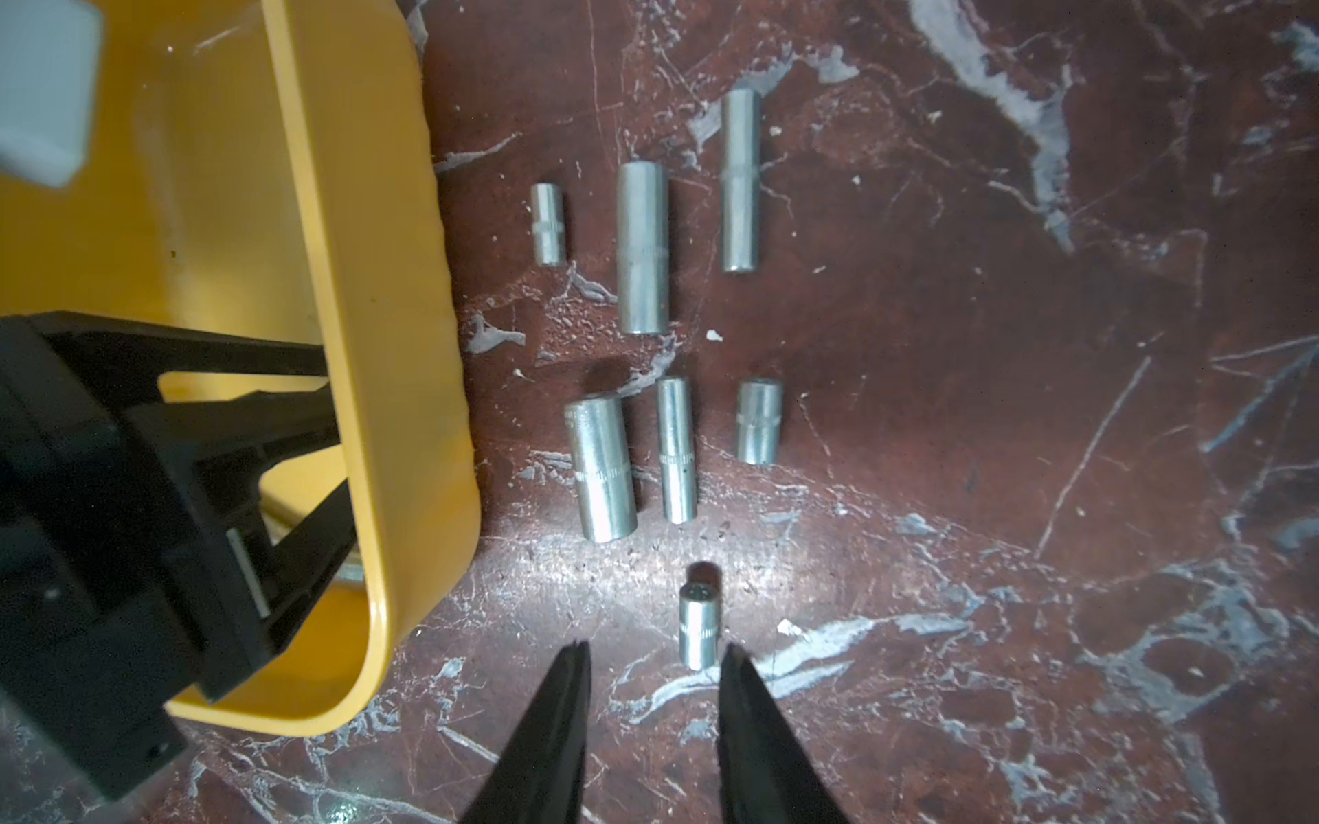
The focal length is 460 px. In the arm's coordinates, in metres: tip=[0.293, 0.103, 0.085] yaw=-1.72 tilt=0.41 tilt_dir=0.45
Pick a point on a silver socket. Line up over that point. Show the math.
Silver socket: pixel (602, 467)
Where the gripper would land: (703, 526)
Error right in the image ≈ -0.033 m
Error up in the image ≈ 0.023 m
Image right, in the arm's axes = (cos(yaw), sin(yaw)) = (cos(-1.72), sin(-1.72)) = (-0.149, -0.989)
Image up, in the arm's axes = (-sin(yaw), cos(yaw)) = (0.989, -0.149)
Move = error right × image right + error up × image up = -0.033 × (-0.149, -0.989) + 0.023 × (0.989, -0.149) = (0.028, 0.029) m
Goal = tip + move = (0.293, 0.103) + (0.028, 0.029) = (0.321, 0.132) m
Distance to move = √(0.028² + 0.029²) = 0.040 m
Already lined up (within 0.02 m)? 0.040 ≥ 0.02, so no
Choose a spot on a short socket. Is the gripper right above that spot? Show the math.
Short socket: pixel (758, 393)
Where the gripper would land: (703, 526)
Error right in the image ≈ 0.018 m
Error up in the image ≈ 0.048 m
Image right, in the arm's axes = (cos(yaw), sin(yaw)) = (cos(-1.72), sin(-1.72)) = (-0.149, -0.989)
Image up, in the arm's axes = (-sin(yaw), cos(yaw)) = (0.989, -0.149)
Move = error right × image right + error up × image up = 0.018 × (-0.149, -0.989) + 0.048 × (0.989, -0.149) = (0.045, -0.025) m
Goal = tip + move = (0.293, 0.103) + (0.045, -0.025) = (0.338, 0.078) m
Distance to move = √(0.045² + (-0.025)²) = 0.051 m
Lined up (within 0.02 m)? 0.051 ≥ 0.02, so no
